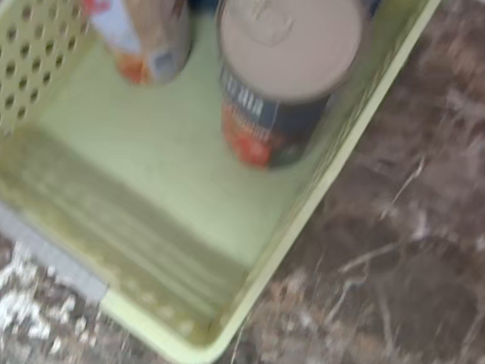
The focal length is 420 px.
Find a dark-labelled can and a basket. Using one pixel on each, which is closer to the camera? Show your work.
Dark-labelled can: at (292, 12), depth ≈ 21.4 cm
Basket: at (95, 166), depth ≈ 31.7 cm
Comparison: 21.4 < 31.7
Closer: dark-labelled can
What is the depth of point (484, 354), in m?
0.286
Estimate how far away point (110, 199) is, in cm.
31.3
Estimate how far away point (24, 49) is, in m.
0.277
